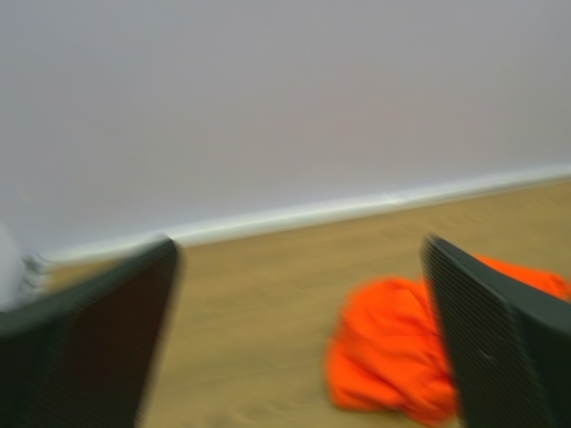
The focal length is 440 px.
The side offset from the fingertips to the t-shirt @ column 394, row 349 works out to nine centimetres to the right.
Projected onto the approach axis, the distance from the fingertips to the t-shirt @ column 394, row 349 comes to eight centimetres.
